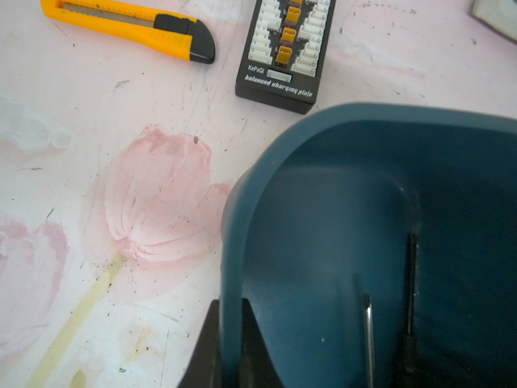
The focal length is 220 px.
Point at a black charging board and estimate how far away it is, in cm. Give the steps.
Position in the image: (288, 92)
Edge pixels: (246, 41), (324, 58)
Size in pixels = √((324 − 246)² + (58 − 41)²) = 80 px
Physical size ≈ 6.6 cm
Distance = focal length × physical size ÷ size in pixels = 220 × 6.6 ÷ 80 = 18.1 cm
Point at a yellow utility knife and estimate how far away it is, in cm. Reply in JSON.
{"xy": [170, 33], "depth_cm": 18.5}
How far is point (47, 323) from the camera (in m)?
0.168
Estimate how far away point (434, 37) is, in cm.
20.2
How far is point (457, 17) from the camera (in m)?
0.205
